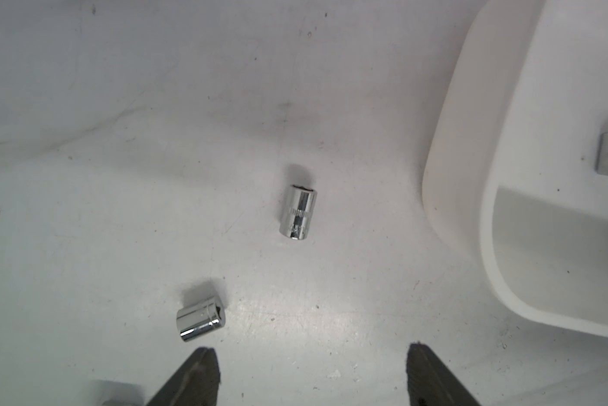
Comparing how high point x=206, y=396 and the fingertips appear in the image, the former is lower.
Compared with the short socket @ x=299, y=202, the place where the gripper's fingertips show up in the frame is lower.
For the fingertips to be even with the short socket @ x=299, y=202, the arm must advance 72 mm.
